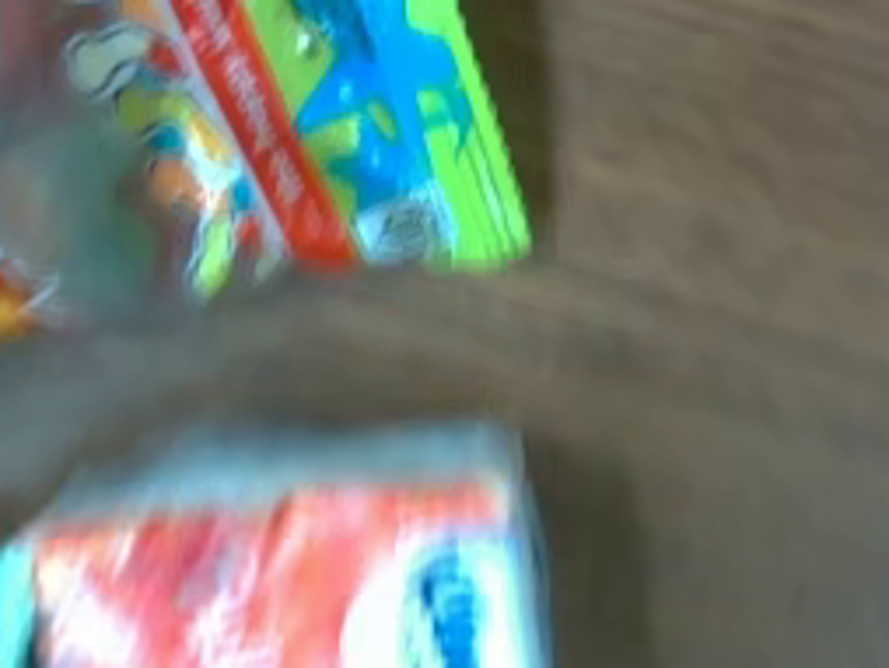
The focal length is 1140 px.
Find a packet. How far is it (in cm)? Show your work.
Location: (292, 582)
Opposite edges: (38, 645), (541, 618)
Size in the image = sqrt((541 - 38)^2 + (645 - 618)^2) = 504 px
Actual size: about 6.9 cm
Distance from the camera = focal length * actual size / size in the image = 1140 * 6.9 / 504 = 15.6 cm
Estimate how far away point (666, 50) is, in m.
0.15
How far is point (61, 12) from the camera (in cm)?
13.2
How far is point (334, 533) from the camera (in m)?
0.15
